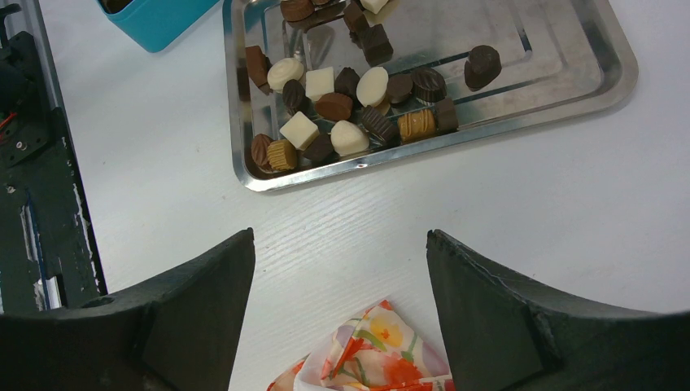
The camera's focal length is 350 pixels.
sideways offset the floral cloth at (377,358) vs gripper
In centimetres, please.
Answer:
2.7 centimeters to the right
Give me the side offset to the tray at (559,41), measured from the fingertips. In centimetres, please.
Answer:
18.8 centimeters to the right
Please find the distance between the chocolate at (427,79) and the gripper's fingertips. In centimetres, please.
Answer:
21.1 centimeters
